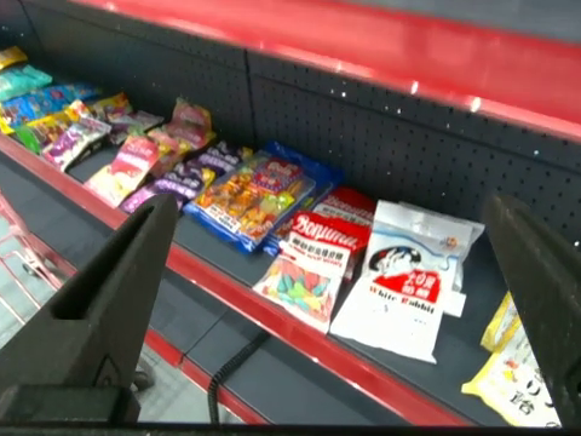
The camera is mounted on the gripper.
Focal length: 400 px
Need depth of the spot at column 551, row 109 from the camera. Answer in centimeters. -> 20 centimeters
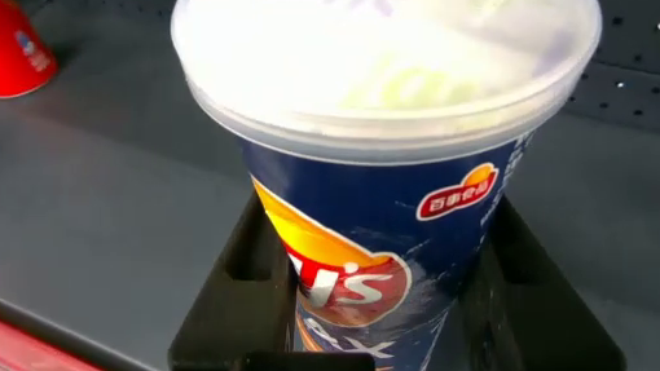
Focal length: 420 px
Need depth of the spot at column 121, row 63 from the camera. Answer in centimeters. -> 41 centimeters
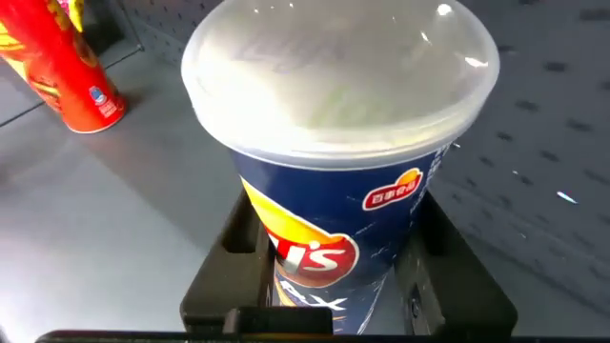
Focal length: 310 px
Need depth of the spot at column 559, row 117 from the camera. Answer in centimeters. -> 18 centimeters
